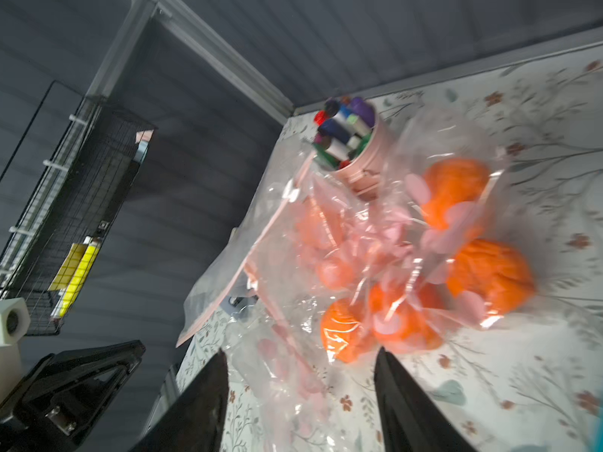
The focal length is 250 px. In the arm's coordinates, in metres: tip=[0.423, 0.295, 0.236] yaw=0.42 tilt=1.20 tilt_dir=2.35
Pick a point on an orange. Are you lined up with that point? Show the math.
Orange: pixel (488, 270)
Where the gripper would land if it went straight down: (473, 391)
Gap right in the picture ≈ 0.051 m
Gap up in the picture ≈ 0.077 m
Picture right, in the arm's axes = (cos(yaw), sin(yaw)) = (cos(0.42), sin(0.42)) = (0.913, 0.408)
Picture up, in the arm's axes = (-sin(yaw), cos(yaw)) = (-0.408, 0.913)
Move = gap right * picture right + gap up * picture up = 0.051 * (0.913, 0.408) + 0.077 * (-0.408, 0.913) = (0.015, 0.091) m
Goal = tip + move = (0.423, 0.295) + (0.015, 0.091) = (0.438, 0.386) m
Distance to move = sqrt(0.015^2 + 0.091^2) = 0.092 m
Lined up (within 0.02 m)? 0.092 >= 0.02, so no
